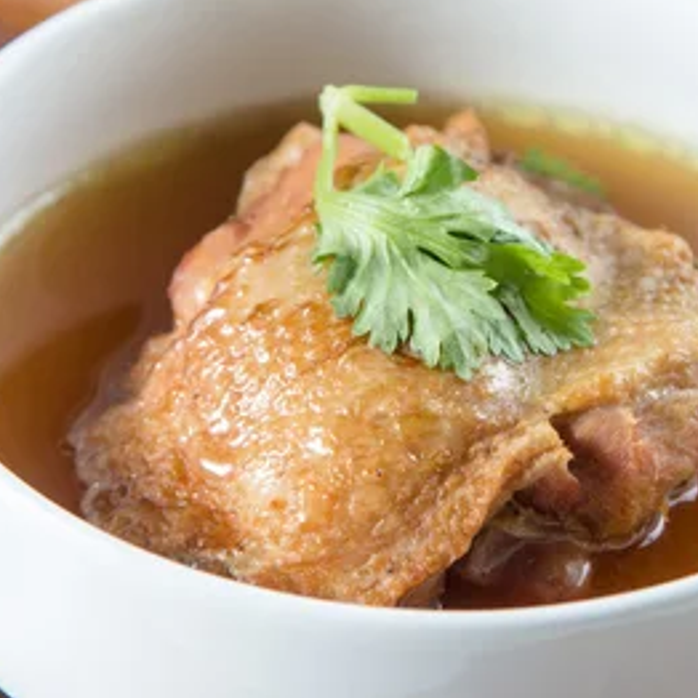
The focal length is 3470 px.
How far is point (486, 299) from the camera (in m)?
0.39
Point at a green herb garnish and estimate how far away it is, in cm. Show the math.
Pixel: (435, 251)
Edge pixels: (321, 105), (555, 352)
Span in pixels = sqrt((555 - 321)^2 + (352 - 105)^2) = 340 px
Physical span: about 3.9 cm
Depth = focal length * physical span / span in pixels = 3470 * 3.9 / 340 = 39.8 cm
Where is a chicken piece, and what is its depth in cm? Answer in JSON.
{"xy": [403, 430], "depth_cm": 38.3}
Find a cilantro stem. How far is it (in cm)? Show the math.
Pixel: (358, 126)
Edge pixels: (315, 195), (398, 89)
Span in pixels = sqrt((398 - 315)^2 + (195 - 89)^2) = 135 px
Physical span: about 1.6 cm
Depth = focal length * physical span / span in pixels = 3470 * 1.6 / 135 = 41.1 cm
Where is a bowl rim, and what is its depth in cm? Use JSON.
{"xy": [395, 619], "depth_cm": 35.5}
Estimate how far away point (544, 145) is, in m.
0.46
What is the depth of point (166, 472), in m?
0.40
